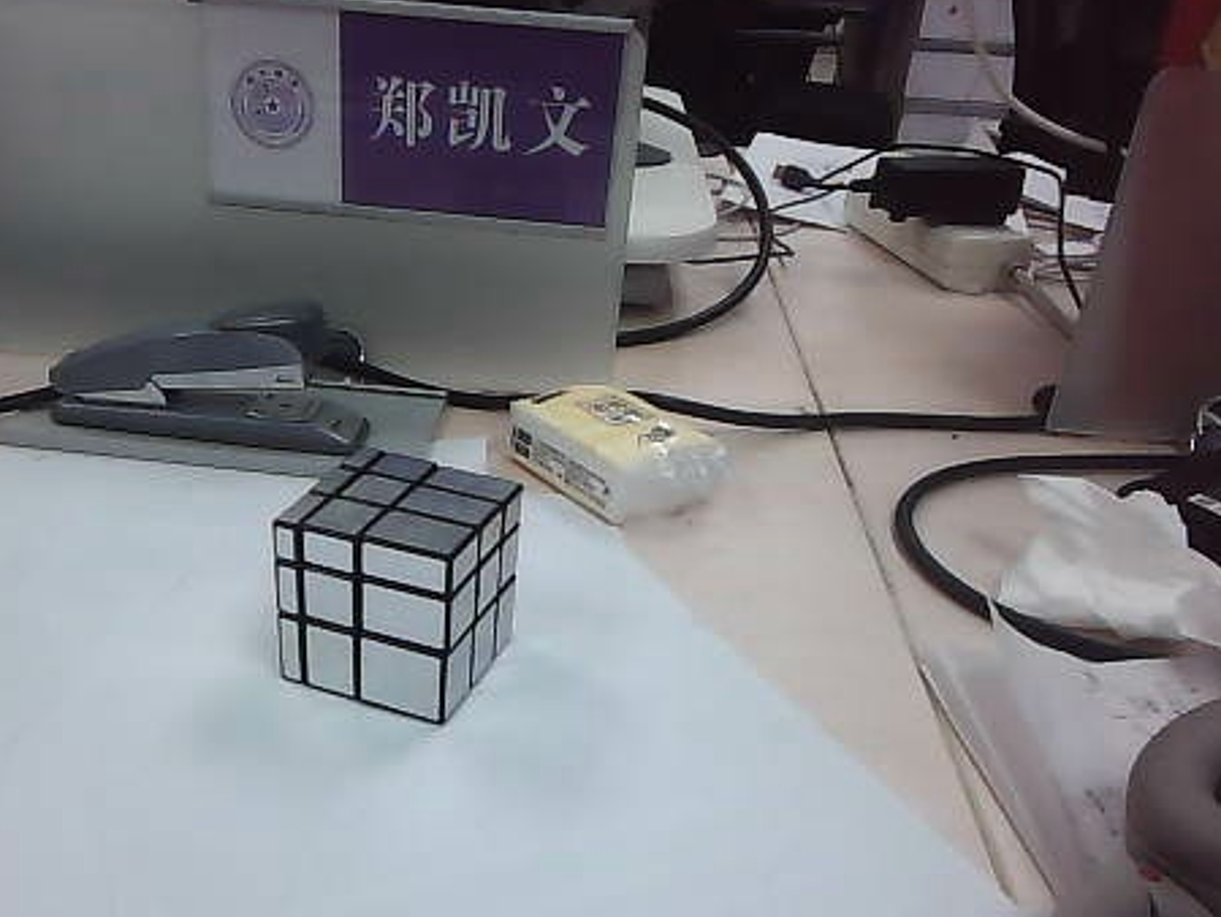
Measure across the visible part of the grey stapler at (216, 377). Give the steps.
True size ~ 11.2 cm
Opposite edges: (52, 377), (305, 377)
Size in the image = 305 - 52 = 253 px
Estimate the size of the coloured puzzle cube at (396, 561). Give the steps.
True size ~ 7.8 cm
Opposite edges: (363, 701), (421, 461)
Size in the image = sqrt((421 - 363)**2 + (701 - 461)**2) = 247 px
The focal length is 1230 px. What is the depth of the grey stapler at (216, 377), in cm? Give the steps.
Distance = focal length * true size / size in the image = 1230 * 11.2 / 253 = 54.5 cm
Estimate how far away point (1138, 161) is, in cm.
52.8
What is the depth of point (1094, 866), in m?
0.328
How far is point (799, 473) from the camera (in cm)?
54.1
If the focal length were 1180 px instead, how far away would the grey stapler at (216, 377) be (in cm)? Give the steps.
Distance = focal length * true size / size in the image = 1180 * 11.2 / 253 = 52.2 cm
